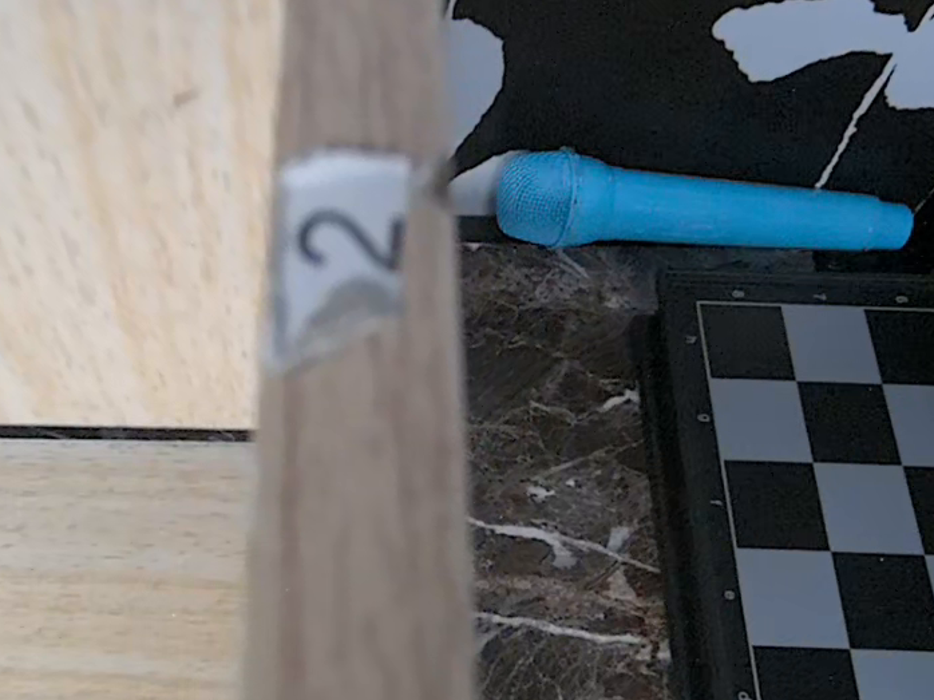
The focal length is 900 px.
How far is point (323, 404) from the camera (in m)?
0.065
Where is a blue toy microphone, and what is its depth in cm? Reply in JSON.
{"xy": [565, 196], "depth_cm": 47.3}
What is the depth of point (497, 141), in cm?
48.1
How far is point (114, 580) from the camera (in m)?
0.172
